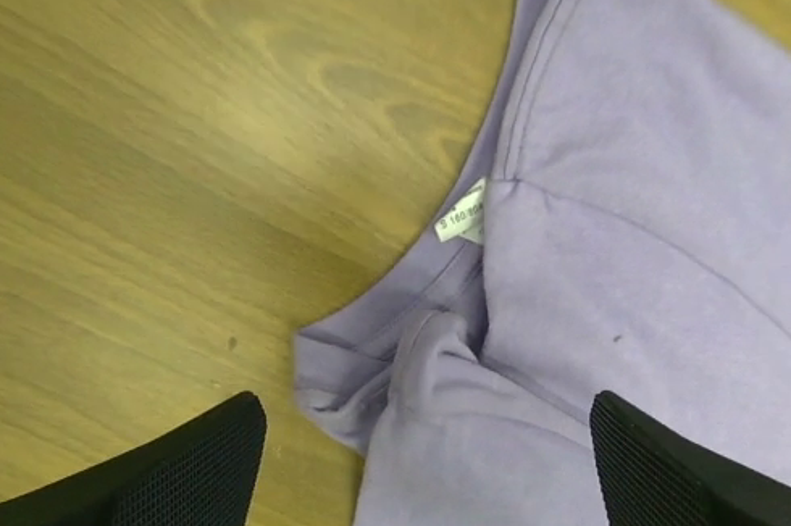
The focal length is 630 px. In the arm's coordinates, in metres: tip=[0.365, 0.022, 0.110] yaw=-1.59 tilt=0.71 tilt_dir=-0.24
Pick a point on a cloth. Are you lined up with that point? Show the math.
Cloth: pixel (720, 249)
Going straight down, the gripper lands at: (387, 320)
Gap right in the image ≈ 0.142 m
Gap up in the image ≈ 0.025 m
Image right, in the arm's axes = (cos(yaw), sin(yaw)) = (cos(-1.59), sin(-1.59)) = (-0.019, -1.000)
Image up, in the arm's axes = (-sin(yaw), cos(yaw)) = (1.000, -0.019)
Move = gap right × image right + gap up × image up = 0.142 × (-0.019, -1.000) + 0.025 × (1.000, -0.019) = (0.022, -0.142) m
New position = tip + move = (0.365, 0.022) + (0.022, -0.142) = (0.387, -0.120) m
Length of the move = √(0.022² + (-0.142)²) = 0.144 m
Lined up (within 0.02 m)? 0.144 ≥ 0.02, so no
